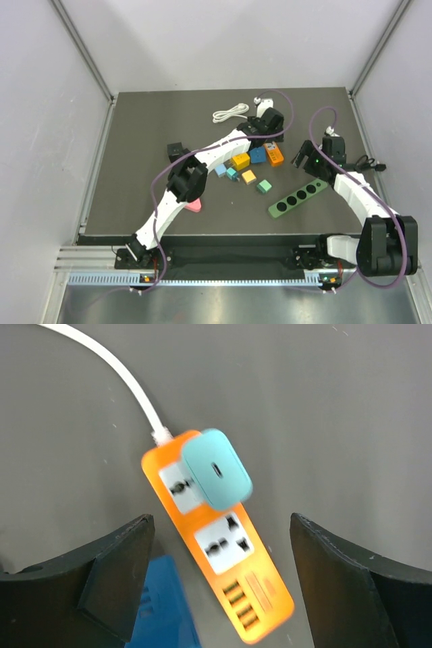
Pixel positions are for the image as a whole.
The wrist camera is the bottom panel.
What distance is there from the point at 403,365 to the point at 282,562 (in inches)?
9.03

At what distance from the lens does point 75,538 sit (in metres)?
0.193

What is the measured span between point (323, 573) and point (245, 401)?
16.2cm

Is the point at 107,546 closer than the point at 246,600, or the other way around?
the point at 107,546

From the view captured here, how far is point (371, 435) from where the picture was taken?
253mm

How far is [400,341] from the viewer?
0.259 m

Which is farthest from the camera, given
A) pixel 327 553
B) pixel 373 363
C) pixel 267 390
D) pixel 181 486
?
pixel 373 363

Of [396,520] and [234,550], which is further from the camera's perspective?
[396,520]

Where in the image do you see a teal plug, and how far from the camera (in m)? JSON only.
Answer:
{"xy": [216, 468], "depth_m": 0.145}

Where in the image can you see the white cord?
(120, 369)

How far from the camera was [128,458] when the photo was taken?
0.200 meters

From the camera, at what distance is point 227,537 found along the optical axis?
18.8 cm

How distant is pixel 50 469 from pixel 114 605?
0.442ft

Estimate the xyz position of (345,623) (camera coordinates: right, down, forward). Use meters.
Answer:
(0.039, 0.042, 0.080)

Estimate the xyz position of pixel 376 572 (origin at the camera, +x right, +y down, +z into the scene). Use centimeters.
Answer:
(4.1, 2.3, 6.9)

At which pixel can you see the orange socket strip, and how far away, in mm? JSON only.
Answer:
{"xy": [224, 560], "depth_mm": 188}

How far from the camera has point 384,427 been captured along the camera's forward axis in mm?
256

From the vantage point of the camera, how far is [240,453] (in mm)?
222

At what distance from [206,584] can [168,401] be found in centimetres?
15.1

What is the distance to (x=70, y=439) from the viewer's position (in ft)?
0.625
